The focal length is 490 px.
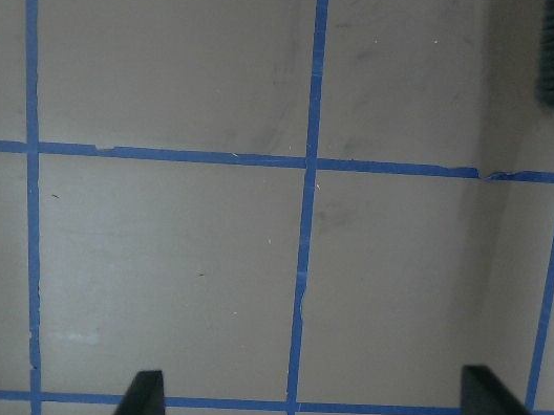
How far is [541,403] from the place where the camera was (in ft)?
1.60

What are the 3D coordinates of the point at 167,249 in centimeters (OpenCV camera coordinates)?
(-10.0, 3.9, 44.2)

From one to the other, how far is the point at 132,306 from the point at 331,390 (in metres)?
0.21

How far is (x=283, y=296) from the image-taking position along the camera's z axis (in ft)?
1.49

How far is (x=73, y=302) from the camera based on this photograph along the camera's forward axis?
44.7cm

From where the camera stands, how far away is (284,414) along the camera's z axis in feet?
1.57

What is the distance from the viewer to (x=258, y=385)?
47.0 cm

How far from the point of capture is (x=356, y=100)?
42.5 cm

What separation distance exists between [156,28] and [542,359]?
47.5 cm

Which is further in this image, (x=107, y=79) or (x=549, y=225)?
(x=549, y=225)

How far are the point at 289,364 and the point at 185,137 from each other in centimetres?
23.4

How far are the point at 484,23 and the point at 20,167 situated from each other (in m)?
0.42

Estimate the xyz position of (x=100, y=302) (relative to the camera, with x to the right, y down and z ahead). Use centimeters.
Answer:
(-16.3, 8.8, 44.9)

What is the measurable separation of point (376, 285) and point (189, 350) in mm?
186

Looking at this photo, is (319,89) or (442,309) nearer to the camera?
(319,89)

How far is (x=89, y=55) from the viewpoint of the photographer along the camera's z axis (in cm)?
40.8

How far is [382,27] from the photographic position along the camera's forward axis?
41.5cm

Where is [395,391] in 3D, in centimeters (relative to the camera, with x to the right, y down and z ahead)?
(11.5, 18.0, 47.8)

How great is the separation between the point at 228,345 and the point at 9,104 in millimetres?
289

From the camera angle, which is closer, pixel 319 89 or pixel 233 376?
pixel 319 89

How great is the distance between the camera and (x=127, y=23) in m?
0.41
